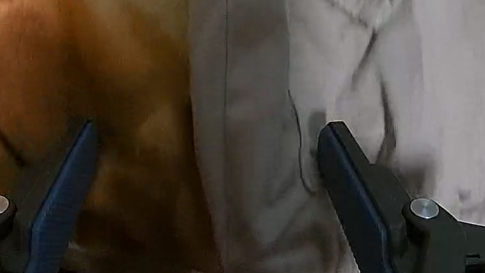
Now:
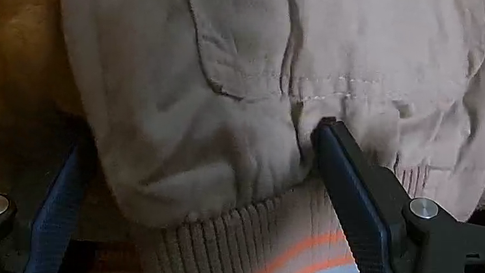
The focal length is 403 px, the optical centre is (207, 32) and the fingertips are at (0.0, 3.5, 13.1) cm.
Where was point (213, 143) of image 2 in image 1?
[307, 232]
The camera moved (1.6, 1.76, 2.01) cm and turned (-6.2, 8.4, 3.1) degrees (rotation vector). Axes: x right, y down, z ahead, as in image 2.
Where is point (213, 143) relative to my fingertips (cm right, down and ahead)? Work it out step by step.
In image 1: (307, 232)
Lens distortion: too large to triangulate
Depth ≈ 9.6 cm
Right of the camera = (x - centre x) * depth / focal length = (213 - 207) * 9.6 / 403 = 0.1 cm
Down from the camera = (y - centre y) * depth / focal length = (143 - 32) * 9.6 / 403 = 2.6 cm
Offset = (right, down, depth) - fingertips = (0.1, 2.6, 9.6) - (0.0, 3.5, 13.1) = (0.1, -0.9, -3.5) cm
Between the fingers? maybe
